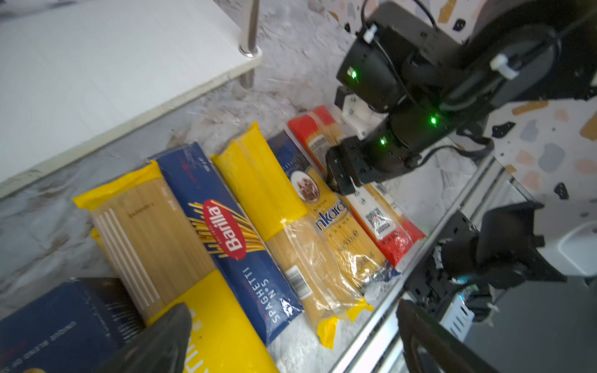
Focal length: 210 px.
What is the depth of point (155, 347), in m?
0.069
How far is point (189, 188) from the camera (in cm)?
27.2
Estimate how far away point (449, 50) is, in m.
0.176
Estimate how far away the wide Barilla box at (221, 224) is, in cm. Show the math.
Real span ≈ 25.8 cm
Endpoints: (175, 148), (284, 327)
Apparent span = √((284 - 175)² + (327 - 148)²) = 210 px
Distance = focal length × real span / apparent span = 210 × 25.8 / 210 = 25.8 cm
